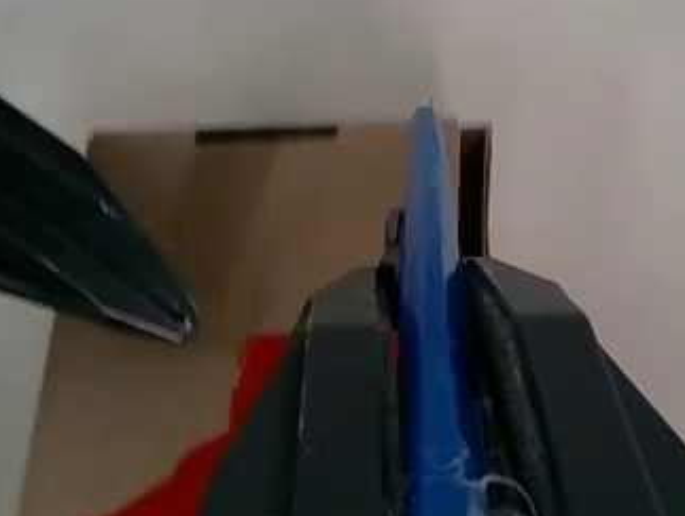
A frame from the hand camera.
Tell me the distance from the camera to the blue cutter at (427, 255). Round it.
0.09 metres
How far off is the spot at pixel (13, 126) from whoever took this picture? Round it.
0.17 metres
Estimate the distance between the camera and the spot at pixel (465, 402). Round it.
0.07 metres
